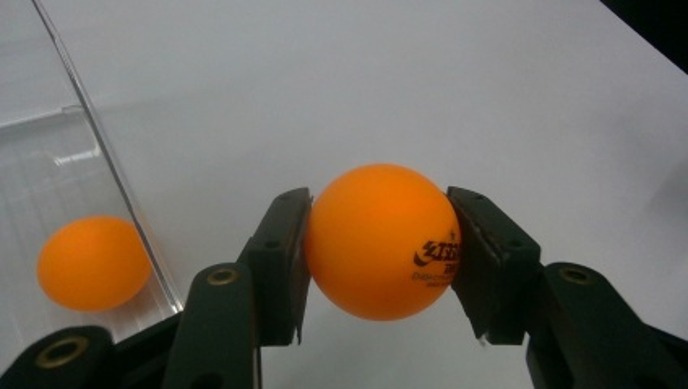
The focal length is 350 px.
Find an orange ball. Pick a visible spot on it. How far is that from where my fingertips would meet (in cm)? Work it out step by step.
Where the fingertips would meet: pixel (374, 217), depth ≈ 11.4 cm
Orange ball: pixel (383, 232), depth ≈ 6.8 cm
Ahead = object depth - fingertip depth = 6.8 - 11.4 = -4.6 cm
Right of the fingertips ≈ -0.2 cm
Down from the fingertips ≈ 0.0 cm
Total distance = √(ahead² + right² + down²) = √((-4.6)² + (-0.2)² + 0.0²) = 4.6 cm
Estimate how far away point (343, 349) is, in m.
0.18
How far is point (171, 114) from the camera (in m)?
0.22
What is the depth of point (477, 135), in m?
0.28
